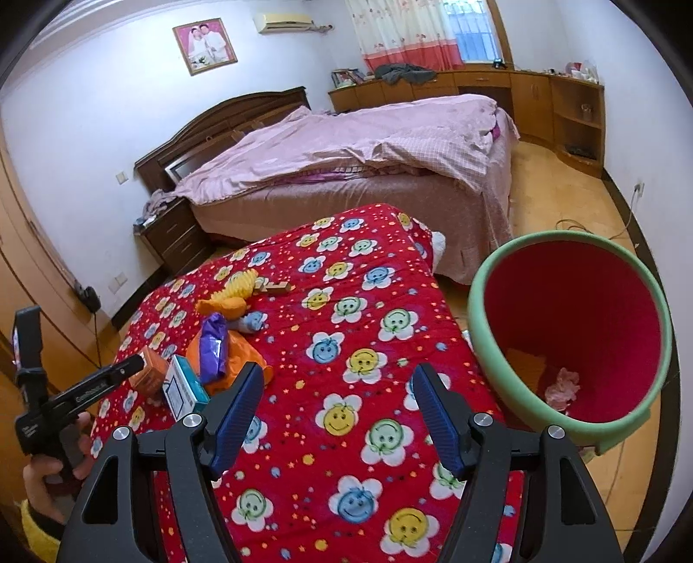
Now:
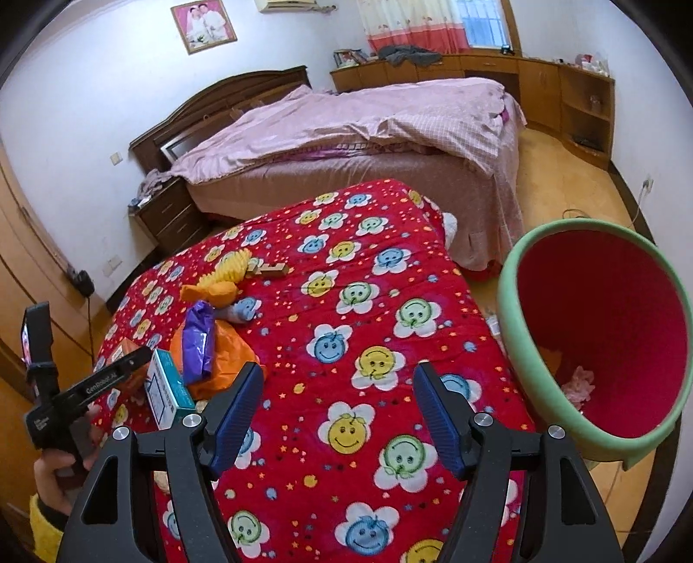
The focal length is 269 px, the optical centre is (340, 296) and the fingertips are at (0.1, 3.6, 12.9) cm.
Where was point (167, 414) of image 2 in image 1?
[186, 409]
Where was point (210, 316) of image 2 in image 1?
[224, 326]
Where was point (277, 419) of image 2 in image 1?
[282, 410]
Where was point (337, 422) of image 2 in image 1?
[331, 410]
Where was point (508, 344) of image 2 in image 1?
[476, 344]
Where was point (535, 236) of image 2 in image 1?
[506, 250]
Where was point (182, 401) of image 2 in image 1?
[200, 397]
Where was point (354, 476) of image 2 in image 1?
[344, 454]
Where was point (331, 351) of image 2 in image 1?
[326, 354]
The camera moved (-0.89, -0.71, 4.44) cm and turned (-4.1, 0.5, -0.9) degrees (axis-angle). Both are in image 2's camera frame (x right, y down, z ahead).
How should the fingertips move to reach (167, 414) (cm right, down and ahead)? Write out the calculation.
Same point in image 1: (186, 409)
Lens distortion: too large to triangulate
Depth ≈ 17.4 cm
Right of the camera ≈ -14.5 cm
Down from the camera ≈ 9.8 cm
Offset = (right, down, depth) - fingertips = (-14.5, 9.8, 17.4) - (0.1, 3.6, 12.9) = (-14.6, 6.2, 4.5) cm
Between the fingers? no
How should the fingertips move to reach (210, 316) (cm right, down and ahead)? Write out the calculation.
Same point in image 1: (224, 326)
Lens distortion: small
Without the rotation = (224, 326) rotated by (4.1, -0.5, 0.9) degrees = (222, 305)
Disparity in x = 222 - 210 = 12 px
Pixels from centre = 222 - 340 = -118 px
Depth = (focal length × move right - pixels from centre × move ahead) / disparity = (269 × (-0.89) - (-118) × 4.44) / 12 = (-239.41 - (-523.92)) / 12 = 284.51 / 12 = 23.7 cm
Right of the camera ≈ -12.5 cm
Down from the camera ≈ 1.9 cm
Offset = (right, down, depth) - fingertips = (-12.5, 1.9, 23.7) - (0.1, 3.6, 12.9) = (-12.6, -1.7, 10.8) cm
Between the fingers? no
